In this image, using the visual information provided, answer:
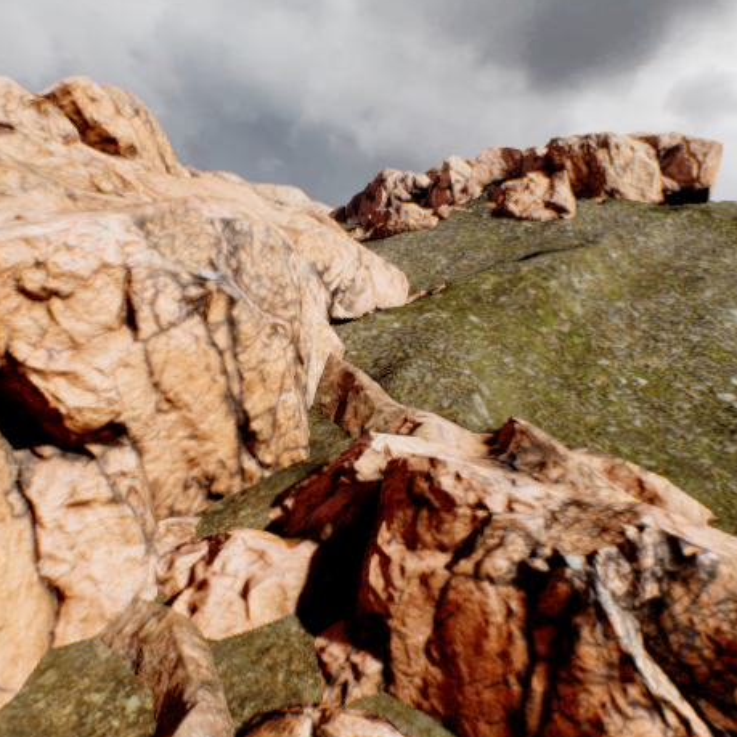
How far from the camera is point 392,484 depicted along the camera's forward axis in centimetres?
2209

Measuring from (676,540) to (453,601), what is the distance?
746 cm

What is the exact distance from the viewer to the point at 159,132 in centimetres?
4889

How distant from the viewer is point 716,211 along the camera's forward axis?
82782 mm

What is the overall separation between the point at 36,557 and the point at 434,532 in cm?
1562

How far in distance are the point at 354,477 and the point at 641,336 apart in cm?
3843

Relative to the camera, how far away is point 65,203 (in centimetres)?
2741

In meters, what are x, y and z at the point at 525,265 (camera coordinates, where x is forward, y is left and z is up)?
(58.84, -17.17, 11.34)

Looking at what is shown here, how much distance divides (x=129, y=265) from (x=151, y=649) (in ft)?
51.4

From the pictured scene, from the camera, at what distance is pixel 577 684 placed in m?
15.4

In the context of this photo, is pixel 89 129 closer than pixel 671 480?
No

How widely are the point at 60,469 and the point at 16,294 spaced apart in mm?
7243

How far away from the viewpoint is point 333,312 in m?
46.8

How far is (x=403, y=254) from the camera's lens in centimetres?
7760

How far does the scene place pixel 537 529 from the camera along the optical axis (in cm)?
1886

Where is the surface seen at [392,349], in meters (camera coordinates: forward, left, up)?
(42.78, -1.83, 1.56)

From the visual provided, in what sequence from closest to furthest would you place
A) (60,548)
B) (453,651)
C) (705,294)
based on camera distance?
(453,651) → (60,548) → (705,294)

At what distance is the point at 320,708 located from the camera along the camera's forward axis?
15.9m

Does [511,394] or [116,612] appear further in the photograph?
[511,394]

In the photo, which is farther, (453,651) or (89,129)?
(89,129)

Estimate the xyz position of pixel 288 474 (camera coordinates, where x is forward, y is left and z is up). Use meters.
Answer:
(29.81, 4.81, -6.25)

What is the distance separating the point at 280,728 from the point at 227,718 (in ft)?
6.41

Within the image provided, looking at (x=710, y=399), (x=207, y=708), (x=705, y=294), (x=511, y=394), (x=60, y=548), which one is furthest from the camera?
(x=705, y=294)
